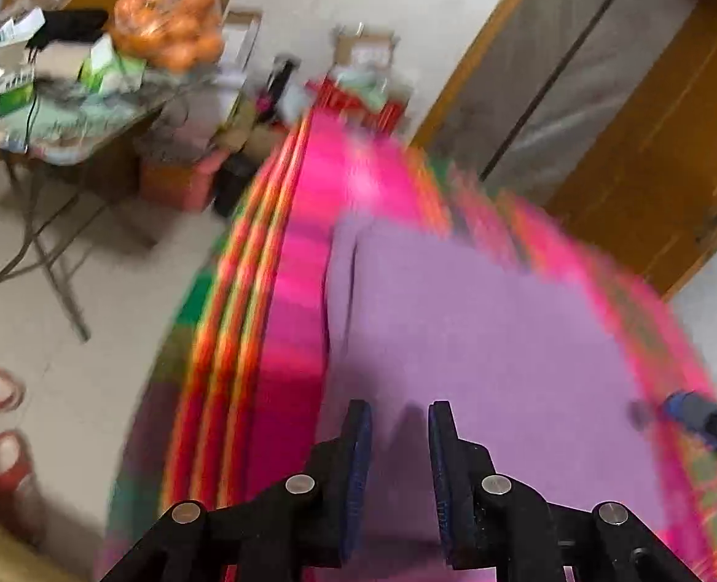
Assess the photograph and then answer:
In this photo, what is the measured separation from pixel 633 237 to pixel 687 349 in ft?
2.638

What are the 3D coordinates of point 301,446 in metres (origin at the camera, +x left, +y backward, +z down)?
(0.023, -0.137, 0.059)

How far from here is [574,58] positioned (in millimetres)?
1290

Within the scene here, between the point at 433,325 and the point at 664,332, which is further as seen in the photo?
the point at 664,332

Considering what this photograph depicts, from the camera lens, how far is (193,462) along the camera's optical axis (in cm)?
11.5

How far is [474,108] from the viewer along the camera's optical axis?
153.6cm

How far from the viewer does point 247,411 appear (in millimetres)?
138

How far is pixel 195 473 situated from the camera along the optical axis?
0.113 metres

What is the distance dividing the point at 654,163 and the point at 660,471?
1.383 m

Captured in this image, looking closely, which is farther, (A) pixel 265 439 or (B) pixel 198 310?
(B) pixel 198 310

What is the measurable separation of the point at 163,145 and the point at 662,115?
1889 millimetres

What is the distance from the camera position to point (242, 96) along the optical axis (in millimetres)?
1220

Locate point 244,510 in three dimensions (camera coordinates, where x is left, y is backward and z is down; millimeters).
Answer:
(24, -64, 43)

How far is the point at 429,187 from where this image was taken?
1.224 ft

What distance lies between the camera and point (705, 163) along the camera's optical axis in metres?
0.799

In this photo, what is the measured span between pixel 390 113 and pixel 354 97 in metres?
0.139

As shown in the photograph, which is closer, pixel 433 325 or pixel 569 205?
pixel 433 325
